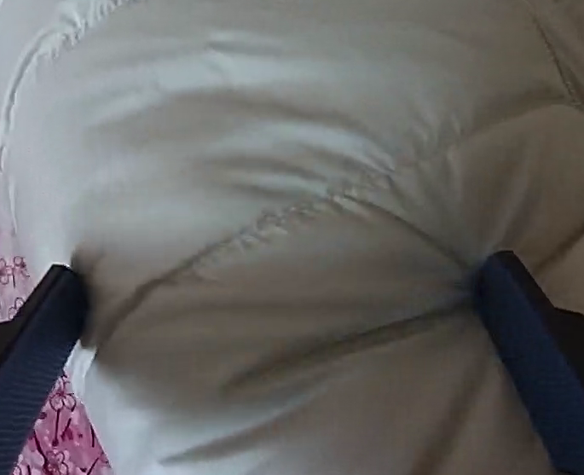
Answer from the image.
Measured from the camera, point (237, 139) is 114 millimetres away.
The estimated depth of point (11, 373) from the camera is 81 millimetres.
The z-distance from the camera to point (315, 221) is 107 millimetres.
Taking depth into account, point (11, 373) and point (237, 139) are 68 millimetres apart.
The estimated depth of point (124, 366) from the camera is 107 millimetres.
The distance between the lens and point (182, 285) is 107 millimetres.
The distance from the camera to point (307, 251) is 105 millimetres.
